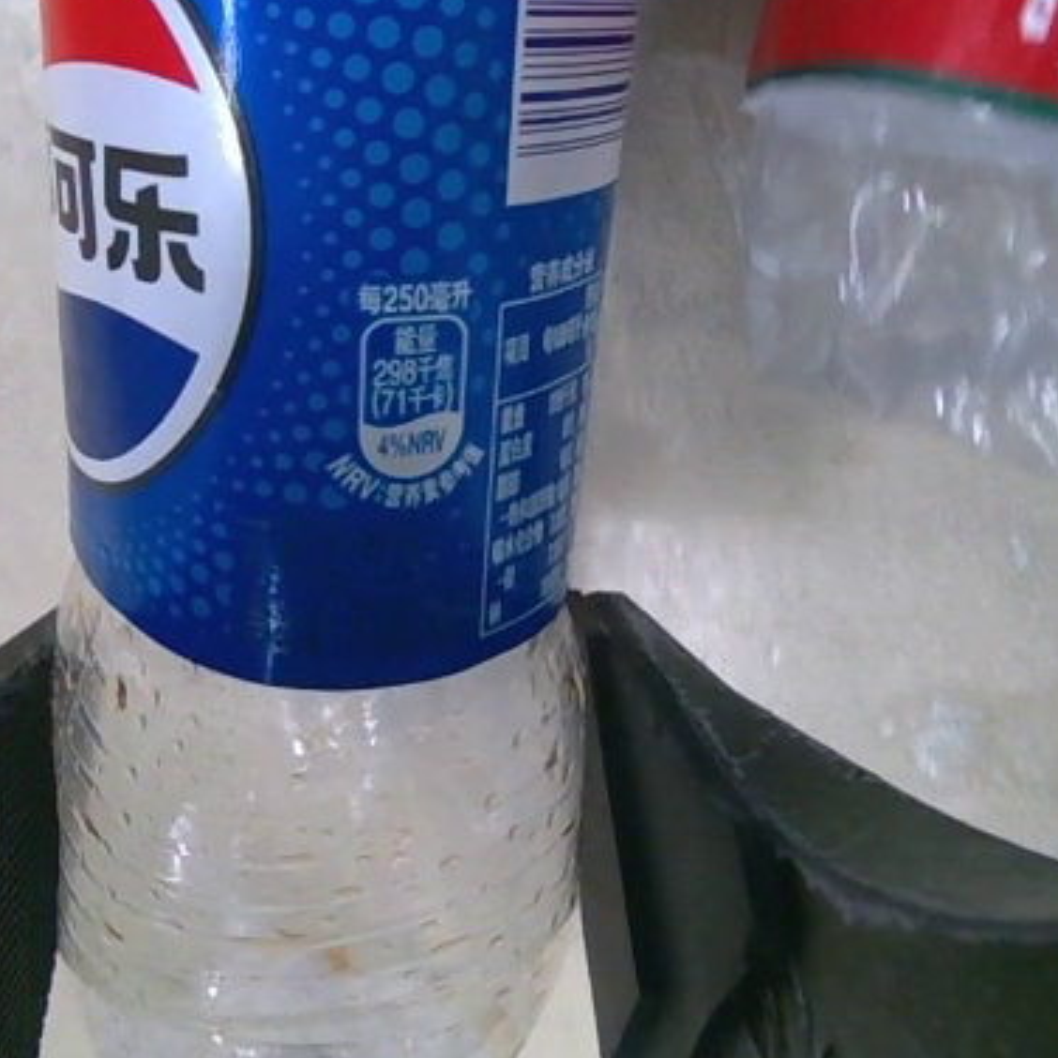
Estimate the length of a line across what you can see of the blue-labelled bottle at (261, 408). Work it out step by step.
Actual span: about 4.6 cm
Opposite edges: (68, 408), (589, 408)
Span in pixels = 589 - 68 = 521 px
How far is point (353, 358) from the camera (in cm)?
9.4
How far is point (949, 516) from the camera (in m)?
0.160
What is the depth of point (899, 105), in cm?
8.6
